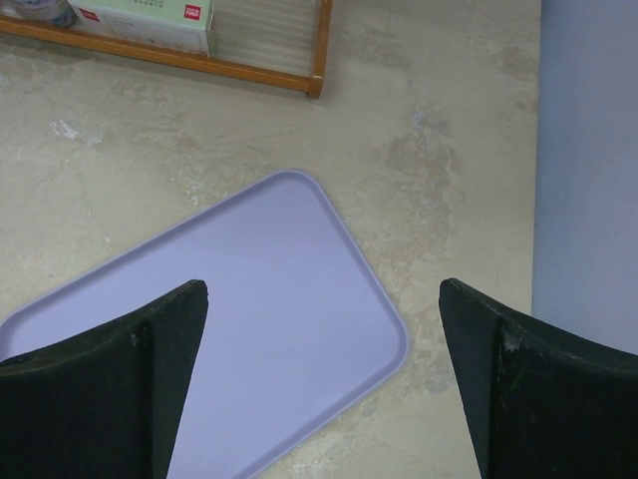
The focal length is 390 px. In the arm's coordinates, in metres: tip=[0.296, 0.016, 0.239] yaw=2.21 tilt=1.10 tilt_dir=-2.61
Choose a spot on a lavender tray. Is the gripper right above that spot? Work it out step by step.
Lavender tray: pixel (304, 334)
Spot straight below the gripper: (277, 306)
Error right in the image ≈ 0.026 m
Error up in the image ≈ -0.025 m
Image right, in the arm's axes = (cos(yaw), sin(yaw)) = (cos(2.21), sin(2.21)) = (-0.597, 0.803)
Image up, in the arm's axes = (-sin(yaw), cos(yaw)) = (-0.803, -0.597)
Move = error right * image right + error up * image up = 0.026 * (-0.597, 0.803) + (-0.025) * (-0.803, -0.597) = (0.005, 0.036) m
Goal = tip + move = (0.296, 0.016) + (0.005, 0.036) = (0.301, 0.052) m
Length of the move = sqrt(0.005^2 + 0.036^2) = 0.036 m
Lined up (within 0.02 m)? 0.036 >= 0.02, so no
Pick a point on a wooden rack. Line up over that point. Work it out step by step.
Wooden rack: pixel (311, 84)
Spot straight below the gripper: (277, 306)
Error right in the image ≈ 0.026 m
Error up in the image ≈ 0.209 m
Image right, in the arm's axes = (cos(yaw), sin(yaw)) = (cos(2.21), sin(2.21)) = (-0.597, 0.803)
Image up, in the arm's axes = (-sin(yaw), cos(yaw)) = (-0.803, -0.597)
Move = error right * image right + error up * image up = 0.026 * (-0.597, 0.803) + 0.209 * (-0.803, -0.597) = (-0.183, -0.104) m
Goal = tip + move = (0.296, 0.016) + (-0.183, -0.104) = (0.113, -0.088) m
Length of the move = sqrt((-0.183)^2 + (-0.104)^2) = 0.210 m
Lined up to begin with (within 0.02 m)? 0.210 >= 0.02, so no
